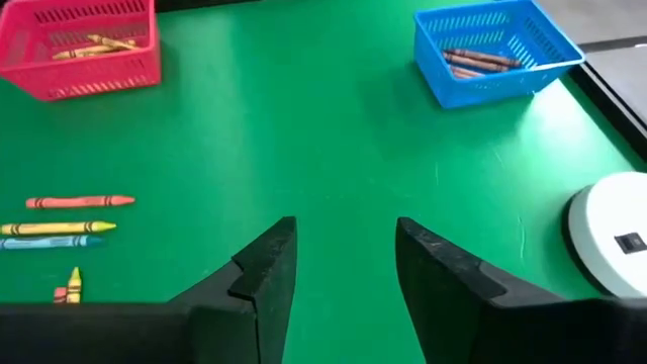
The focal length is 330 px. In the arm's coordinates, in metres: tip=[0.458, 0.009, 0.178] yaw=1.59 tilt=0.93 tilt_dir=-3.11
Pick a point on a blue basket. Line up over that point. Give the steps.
Blue basket: pixel (495, 46)
Going straight down, the gripper lands at: (338, 324)
Gap right in the picture ≈ 0.212 m
Gap up in the picture ≈ 0.328 m
Picture right, in the arm's axes = (cos(yaw), sin(yaw)) = (cos(1.59), sin(1.59)) = (-0.019, 1.000)
Picture up, in the arm's axes = (-sin(yaw), cos(yaw)) = (-1.000, -0.019)
Move = gap right × picture right + gap up × picture up = 0.212 × (-0.019, 1.000) + 0.328 × (-1.000, -0.019) = (-0.332, 0.206) m
New position = tip + move = (0.458, 0.009) + (-0.332, 0.206) = (0.126, 0.215) m
Distance to move = √((-0.332)² + 0.206²) = 0.391 m
Lined up to begin with (within 0.02 m)? 0.391 ≥ 0.02, so no
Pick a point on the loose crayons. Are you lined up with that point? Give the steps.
Loose crayons: pixel (80, 200)
Going straight down, the gripper lands at: (338, 324)
Gap right in the picture ≈ -0.233 m
Gap up in the picture ≈ 0.100 m
Picture right, in the arm's axes = (cos(yaw), sin(yaw)) = (cos(1.59), sin(1.59)) = (-0.019, 1.000)
Picture up, in the arm's axes = (-sin(yaw), cos(yaw)) = (-1.000, -0.019)
Move = gap right × picture right + gap up × picture up = -0.233 × (-0.019, 1.000) + 0.100 × (-1.000, -0.019) = (-0.096, -0.235) m
New position = tip + move = (0.458, 0.009) + (-0.096, -0.235) = (0.362, -0.226) m
Distance to move = √((-0.096)² + (-0.235)²) = 0.254 m
Lined up (within 0.02 m)? 0.254 ≥ 0.02, so no
